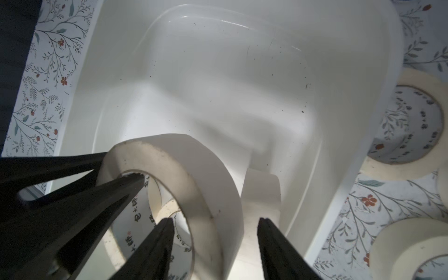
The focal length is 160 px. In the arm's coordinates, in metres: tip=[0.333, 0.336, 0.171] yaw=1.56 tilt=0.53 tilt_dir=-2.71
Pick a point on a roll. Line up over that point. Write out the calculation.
Roll: pixel (397, 263)
Where the gripper would land: (242, 173)
Gap right in the image ≈ 0.189 m
Gap up in the image ≈ -0.089 m
Image right, in the arm's axes = (cos(yaw), sin(yaw)) = (cos(1.56), sin(1.56)) = (0.011, 1.000)
Image up, in the arm's axes = (-sin(yaw), cos(yaw)) = (-1.000, 0.011)
Move = gap right * image right + gap up * image up = 0.189 * (0.011, 1.000) + (-0.089) * (-1.000, 0.011) = (0.091, 0.188) m
Goal = tip + move = (0.333, 0.336) + (0.091, 0.188) = (0.424, 0.524) m
Distance to move = sqrt(0.091^2 + 0.188^2) = 0.209 m
Lined up to begin with (within 0.02 m)? 0.209 >= 0.02, so no
